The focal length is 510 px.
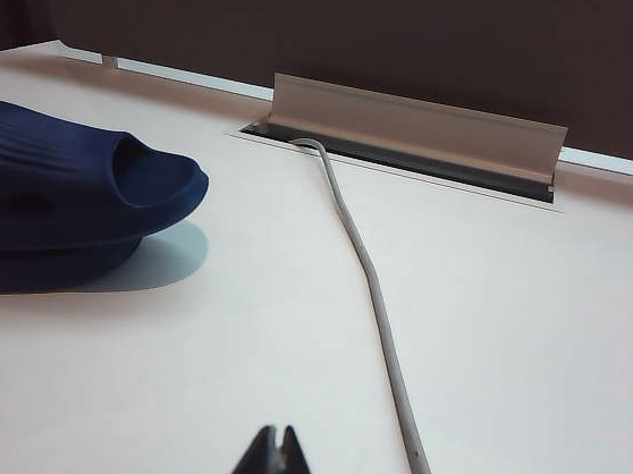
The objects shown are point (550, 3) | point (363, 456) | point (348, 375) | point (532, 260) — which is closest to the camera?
point (363, 456)

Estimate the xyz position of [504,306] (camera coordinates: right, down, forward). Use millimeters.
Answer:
(137, 51, 375)

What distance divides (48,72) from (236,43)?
0.306m

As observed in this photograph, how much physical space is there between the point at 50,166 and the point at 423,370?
256 mm

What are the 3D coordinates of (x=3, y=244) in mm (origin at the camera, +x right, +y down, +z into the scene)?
(-196, 5, 329)

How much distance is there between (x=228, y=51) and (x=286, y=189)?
1.061ft

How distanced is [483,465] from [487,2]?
19.83 inches

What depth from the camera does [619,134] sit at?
59.0 cm

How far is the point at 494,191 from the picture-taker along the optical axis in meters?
0.554

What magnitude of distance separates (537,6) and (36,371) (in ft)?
1.892

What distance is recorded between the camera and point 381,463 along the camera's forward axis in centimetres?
25.6

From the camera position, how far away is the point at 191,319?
1.114 feet

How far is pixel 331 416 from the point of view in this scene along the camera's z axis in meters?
0.279

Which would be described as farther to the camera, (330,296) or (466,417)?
(330,296)

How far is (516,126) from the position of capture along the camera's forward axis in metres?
0.595

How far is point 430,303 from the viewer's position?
37.2 centimetres

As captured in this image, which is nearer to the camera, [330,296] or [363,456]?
[363,456]

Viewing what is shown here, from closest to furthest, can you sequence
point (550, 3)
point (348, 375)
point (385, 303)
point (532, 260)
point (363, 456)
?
point (363, 456) < point (348, 375) < point (385, 303) < point (532, 260) < point (550, 3)

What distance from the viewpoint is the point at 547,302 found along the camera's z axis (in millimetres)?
383

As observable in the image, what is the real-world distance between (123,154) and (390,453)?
272 millimetres

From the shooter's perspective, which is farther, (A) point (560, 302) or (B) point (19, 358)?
(A) point (560, 302)

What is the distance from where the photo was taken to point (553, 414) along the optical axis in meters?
0.290

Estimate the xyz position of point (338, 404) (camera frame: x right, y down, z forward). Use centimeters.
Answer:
(1.2, 9.3, 28.7)
